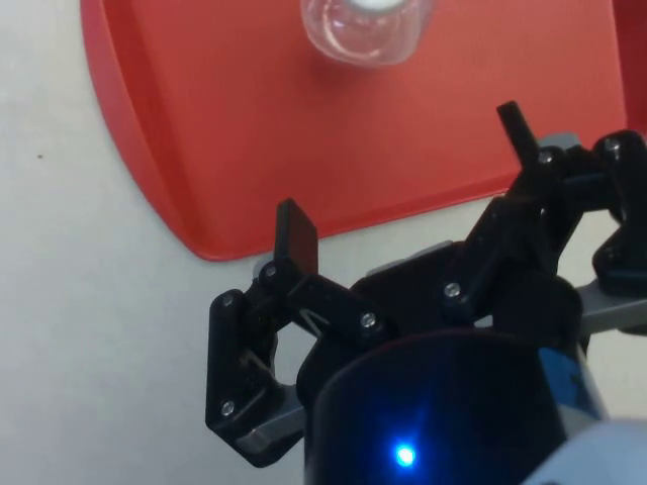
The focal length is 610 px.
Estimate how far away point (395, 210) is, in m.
0.470
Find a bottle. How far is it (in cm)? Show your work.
Location: (360, 32)
Endpoints: (307, 33), (423, 33)
Span in the image = 423 − 307 = 116 px
True span ≈ 5.3 cm
Depth = focal length × true span ÷ span in the image = 610 × 5.3 ÷ 116 = 27.9 cm
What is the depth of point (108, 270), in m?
0.497
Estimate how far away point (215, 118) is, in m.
0.456
